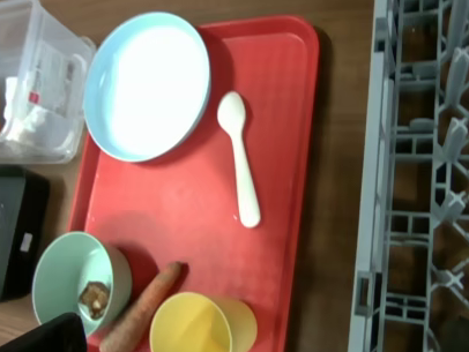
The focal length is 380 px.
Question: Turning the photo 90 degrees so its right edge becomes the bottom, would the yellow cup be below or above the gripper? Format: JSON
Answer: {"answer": "above"}

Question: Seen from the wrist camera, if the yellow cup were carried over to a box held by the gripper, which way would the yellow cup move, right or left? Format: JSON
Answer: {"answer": "right"}

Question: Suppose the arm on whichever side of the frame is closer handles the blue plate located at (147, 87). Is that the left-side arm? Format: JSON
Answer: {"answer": "yes"}

